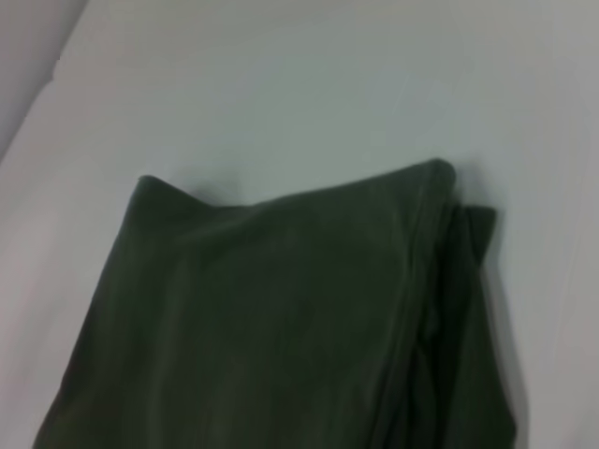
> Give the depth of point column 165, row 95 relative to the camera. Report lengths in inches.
~20.9 in
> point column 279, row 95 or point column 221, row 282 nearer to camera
Point column 221, row 282
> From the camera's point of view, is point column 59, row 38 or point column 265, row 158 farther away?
Point column 59, row 38
